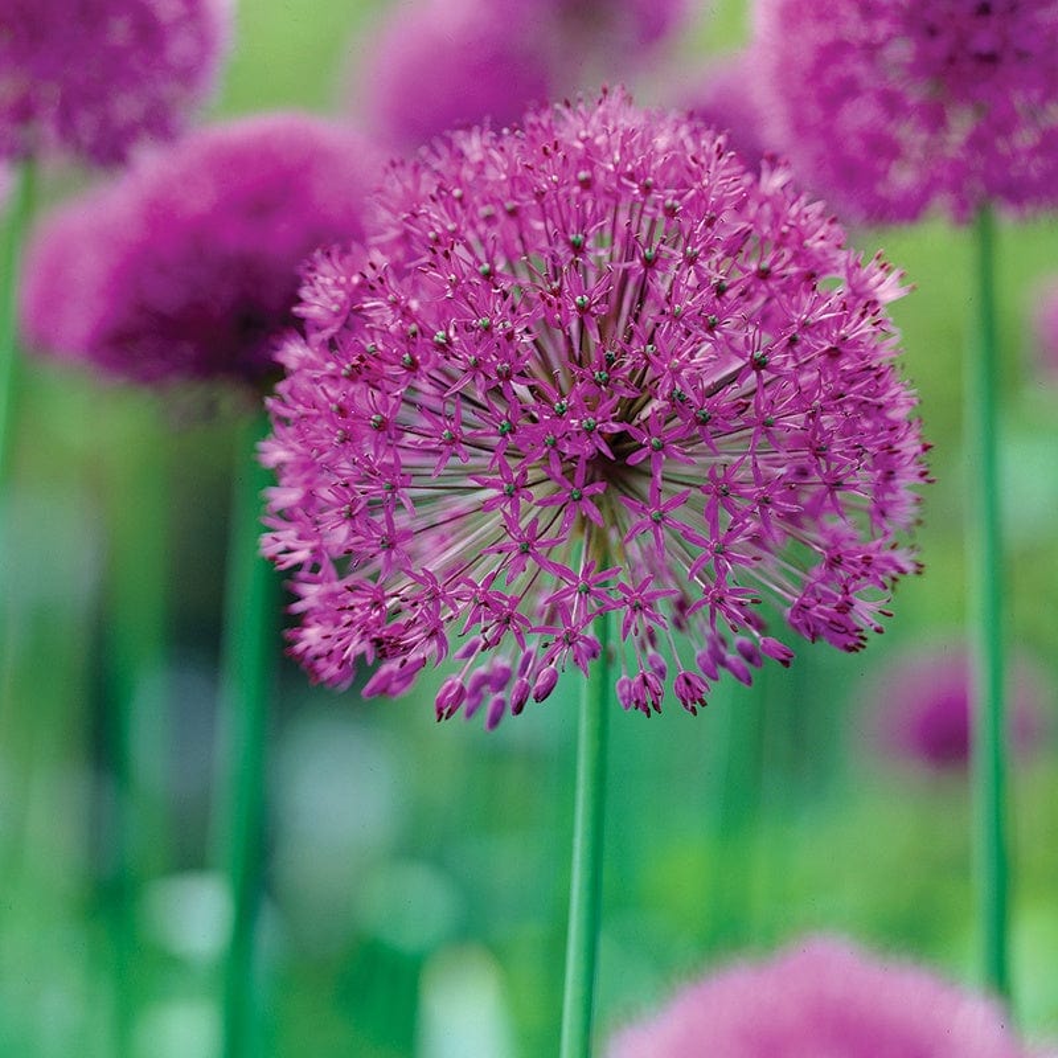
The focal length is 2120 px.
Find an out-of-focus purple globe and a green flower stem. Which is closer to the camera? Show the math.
Out-of-focus purple globe: at (197, 249), depth ~ 43.4 cm
Green flower stem: at (985, 624), depth ~ 38.8 cm
Depths: 38.8 < 43.4
Closer: green flower stem
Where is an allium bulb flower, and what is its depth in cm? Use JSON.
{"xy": [591, 422], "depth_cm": 32.5}
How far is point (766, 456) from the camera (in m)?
0.337
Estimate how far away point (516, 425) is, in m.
0.329
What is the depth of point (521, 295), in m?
0.339
